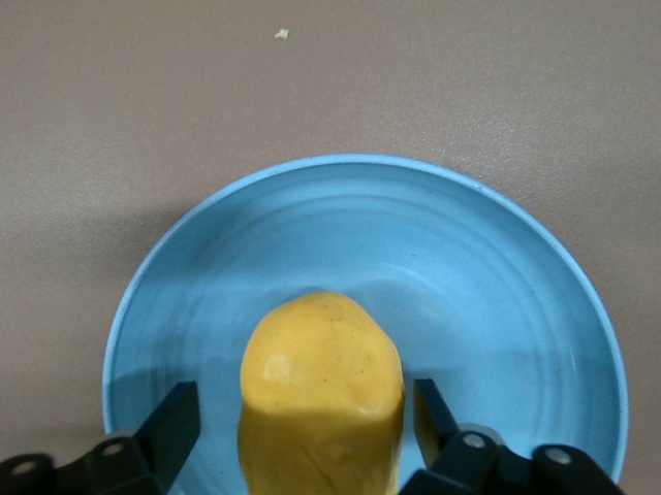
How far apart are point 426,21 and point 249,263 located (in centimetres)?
11.8

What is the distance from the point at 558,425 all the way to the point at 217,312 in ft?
0.470

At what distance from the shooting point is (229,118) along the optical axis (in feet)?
0.543

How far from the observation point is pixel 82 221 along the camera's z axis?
176 mm

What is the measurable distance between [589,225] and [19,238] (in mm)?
246

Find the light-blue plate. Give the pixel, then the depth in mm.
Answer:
[485,277], 155 mm

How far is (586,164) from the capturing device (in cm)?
15.5

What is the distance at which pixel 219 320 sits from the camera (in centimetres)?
16.8

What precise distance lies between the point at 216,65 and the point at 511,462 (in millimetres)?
173

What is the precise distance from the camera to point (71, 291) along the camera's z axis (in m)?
0.180

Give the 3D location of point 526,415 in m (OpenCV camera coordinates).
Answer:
(0.077, 0.066, 0.158)

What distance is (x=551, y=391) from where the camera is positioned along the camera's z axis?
0.154 m

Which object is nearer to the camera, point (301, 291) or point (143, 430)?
point (143, 430)

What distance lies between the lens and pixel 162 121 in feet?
0.551

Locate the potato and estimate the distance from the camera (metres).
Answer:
[321,397], 0.122 metres

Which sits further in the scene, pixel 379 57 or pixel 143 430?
pixel 379 57

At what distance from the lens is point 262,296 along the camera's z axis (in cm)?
16.6

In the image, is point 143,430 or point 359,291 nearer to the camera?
point 143,430

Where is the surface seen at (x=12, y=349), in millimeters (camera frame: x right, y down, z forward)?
(-150, 47, 186)
